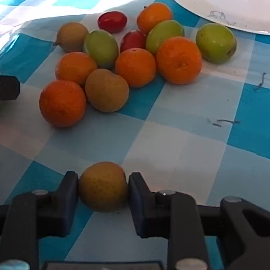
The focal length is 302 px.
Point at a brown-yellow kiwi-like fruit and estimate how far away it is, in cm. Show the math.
Position in the image: (104, 186)
Edges: (101, 161), (104, 212)
Size in pixels = sqrt((104 - 101)**2 + (212 - 161)**2) = 51 px
Real size ~ 2.4 cm
Depth = focal length * real size / size in pixels = 302 * 2.4 / 51 = 14.2 cm
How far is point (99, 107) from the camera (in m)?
0.20
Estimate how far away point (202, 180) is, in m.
0.17
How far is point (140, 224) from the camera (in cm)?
9.8
